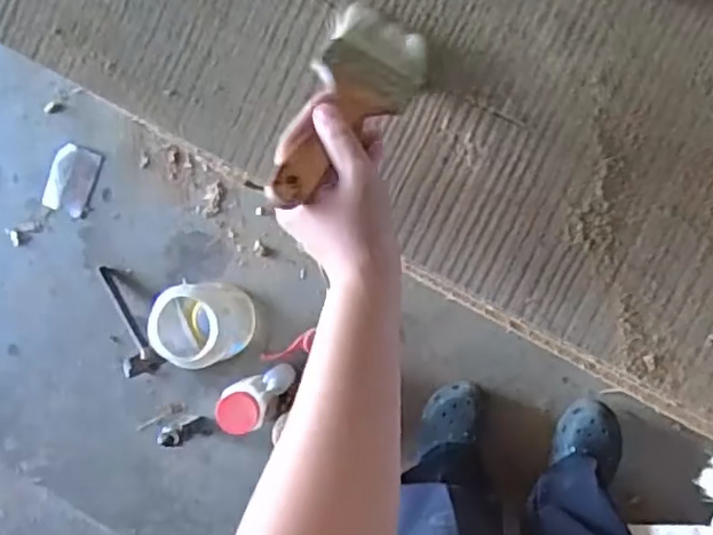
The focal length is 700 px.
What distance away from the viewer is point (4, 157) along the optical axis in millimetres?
1134

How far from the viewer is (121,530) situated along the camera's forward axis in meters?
1.205

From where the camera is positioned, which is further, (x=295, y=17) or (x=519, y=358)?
(x=519, y=358)

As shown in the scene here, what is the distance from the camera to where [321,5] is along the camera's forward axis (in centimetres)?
52.8

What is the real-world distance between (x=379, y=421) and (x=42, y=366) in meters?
0.960

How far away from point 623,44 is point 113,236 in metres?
0.881

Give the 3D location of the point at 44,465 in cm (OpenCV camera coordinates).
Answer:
(-51.4, 32.6, 116.7)

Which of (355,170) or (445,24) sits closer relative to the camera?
(355,170)

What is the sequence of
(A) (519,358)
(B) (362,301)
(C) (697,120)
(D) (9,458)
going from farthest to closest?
(D) (9,458) > (A) (519,358) > (C) (697,120) > (B) (362,301)

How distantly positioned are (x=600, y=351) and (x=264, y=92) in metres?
0.316

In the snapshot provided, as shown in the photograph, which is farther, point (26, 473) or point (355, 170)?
point (26, 473)

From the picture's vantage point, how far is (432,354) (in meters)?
1.109

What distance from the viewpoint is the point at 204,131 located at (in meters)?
0.542

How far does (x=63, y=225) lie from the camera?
3.785ft

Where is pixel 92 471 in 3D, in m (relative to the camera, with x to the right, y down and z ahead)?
(-0.449, 0.346, 1.202)

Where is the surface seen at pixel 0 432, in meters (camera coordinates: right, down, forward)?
(-0.594, 0.275, 1.188)

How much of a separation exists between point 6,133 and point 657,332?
1023 mm

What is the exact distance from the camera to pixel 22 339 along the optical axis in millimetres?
1176

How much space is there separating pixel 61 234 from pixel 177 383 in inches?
12.07

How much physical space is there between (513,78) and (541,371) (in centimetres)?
68.1

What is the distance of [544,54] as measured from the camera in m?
0.509

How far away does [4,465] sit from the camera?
1.203 meters

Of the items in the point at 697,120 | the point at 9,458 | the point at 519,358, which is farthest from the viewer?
the point at 9,458
